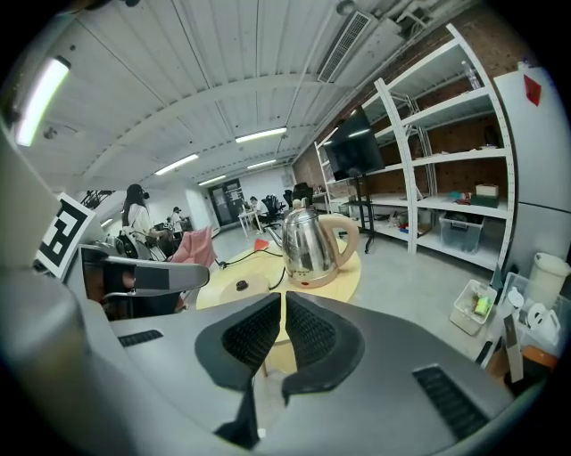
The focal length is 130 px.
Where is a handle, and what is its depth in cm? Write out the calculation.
Pixel: (330, 222)
Opposite edges: (329, 241), (358, 229)
Apparent size = √((358 - 329)² + (241 - 229)²) = 31 px
Actual size ≈ 7.6 cm
Depth = focal length · actual size / apparent size = 130 · 7.6 / 31 = 31.9 cm
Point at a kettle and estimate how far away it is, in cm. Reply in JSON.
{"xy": [314, 258], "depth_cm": 31.4}
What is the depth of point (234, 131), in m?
2.850
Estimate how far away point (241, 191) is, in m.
5.255
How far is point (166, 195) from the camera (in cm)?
401.1
